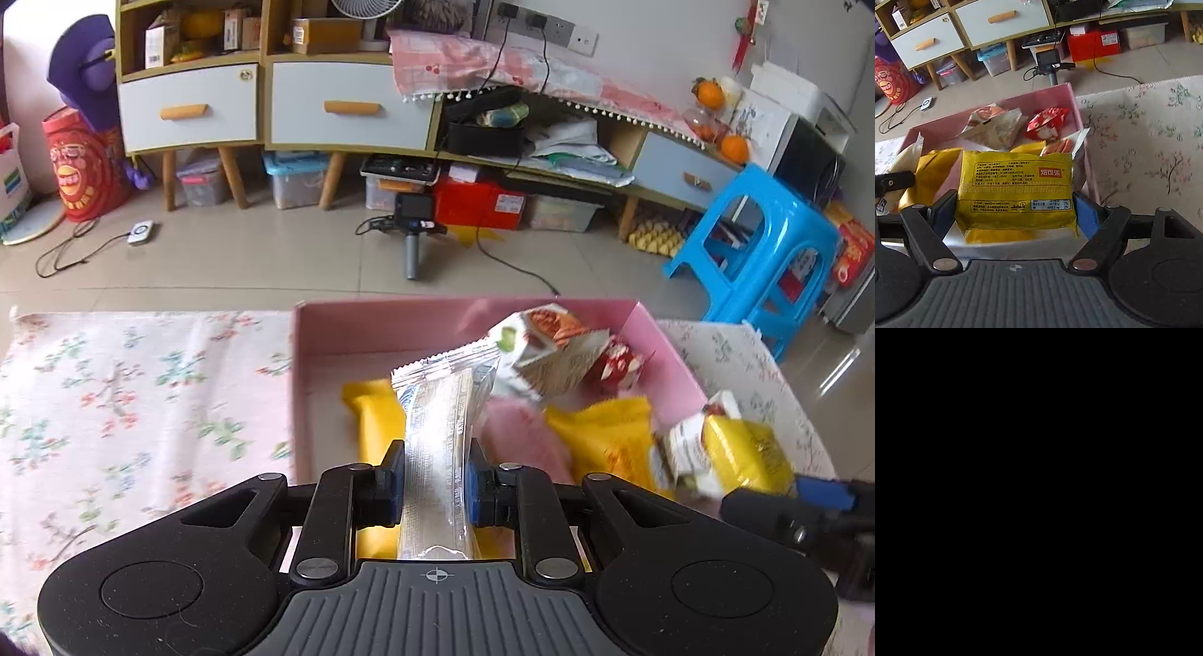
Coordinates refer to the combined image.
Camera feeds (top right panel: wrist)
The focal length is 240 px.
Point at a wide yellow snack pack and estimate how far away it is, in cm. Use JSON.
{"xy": [1016, 190], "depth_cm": 13.1}
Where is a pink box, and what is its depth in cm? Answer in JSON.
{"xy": [1075, 109], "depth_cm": 26.2}
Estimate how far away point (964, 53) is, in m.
1.13
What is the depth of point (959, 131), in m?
0.35
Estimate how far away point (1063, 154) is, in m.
0.15
